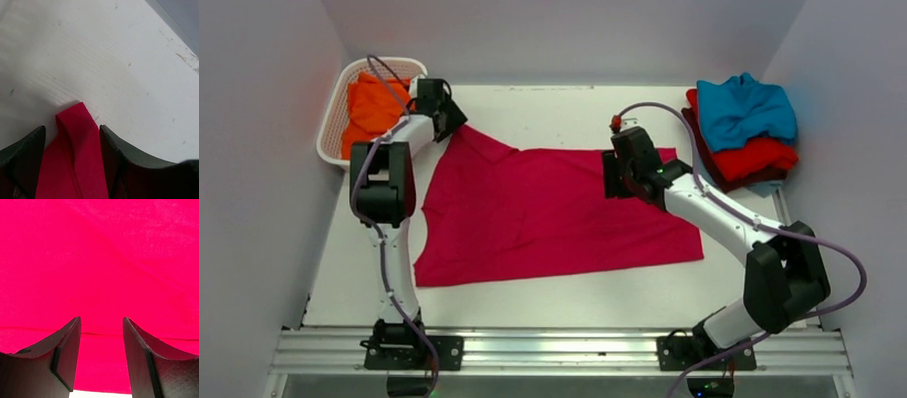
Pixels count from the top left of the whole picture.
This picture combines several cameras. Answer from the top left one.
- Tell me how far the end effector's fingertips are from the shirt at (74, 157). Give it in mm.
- Something like 35 millimeters.
